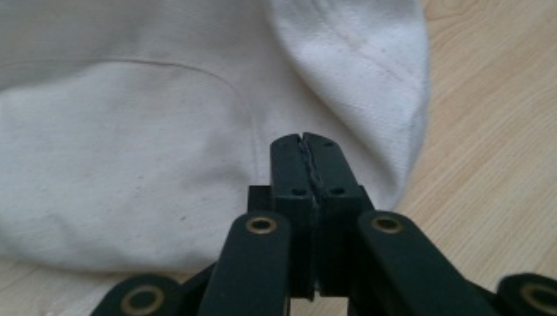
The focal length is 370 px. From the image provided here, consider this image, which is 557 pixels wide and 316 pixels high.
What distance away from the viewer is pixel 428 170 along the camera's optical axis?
0.588 feet

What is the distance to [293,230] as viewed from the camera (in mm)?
81

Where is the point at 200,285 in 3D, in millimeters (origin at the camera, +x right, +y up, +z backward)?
(-14, -22, -65)

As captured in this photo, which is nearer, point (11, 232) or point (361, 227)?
point (361, 227)

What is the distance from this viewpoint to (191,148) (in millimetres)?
163

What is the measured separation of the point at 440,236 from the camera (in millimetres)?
166

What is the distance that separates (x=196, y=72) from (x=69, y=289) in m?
0.11

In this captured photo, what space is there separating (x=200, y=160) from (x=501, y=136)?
0.500 ft

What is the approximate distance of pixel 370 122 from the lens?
15.1 centimetres

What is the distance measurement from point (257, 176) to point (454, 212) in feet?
0.30

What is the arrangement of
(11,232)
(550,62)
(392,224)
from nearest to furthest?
(392,224), (11,232), (550,62)

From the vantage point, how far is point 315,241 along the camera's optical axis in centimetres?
8.2

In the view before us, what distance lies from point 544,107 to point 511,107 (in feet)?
0.07

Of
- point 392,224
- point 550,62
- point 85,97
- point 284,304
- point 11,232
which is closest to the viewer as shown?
point 284,304

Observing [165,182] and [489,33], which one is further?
[489,33]

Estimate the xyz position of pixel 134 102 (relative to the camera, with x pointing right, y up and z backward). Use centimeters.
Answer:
(-6.5, 2.5, -16.6)

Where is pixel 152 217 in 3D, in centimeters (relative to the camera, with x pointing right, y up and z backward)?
(-4.8, -2.3, -14.1)

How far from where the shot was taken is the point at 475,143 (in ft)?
0.63

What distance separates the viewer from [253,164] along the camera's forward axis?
0.542ft

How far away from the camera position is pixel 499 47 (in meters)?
0.23

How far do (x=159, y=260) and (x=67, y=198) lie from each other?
42 mm

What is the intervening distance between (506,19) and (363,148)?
15.4cm
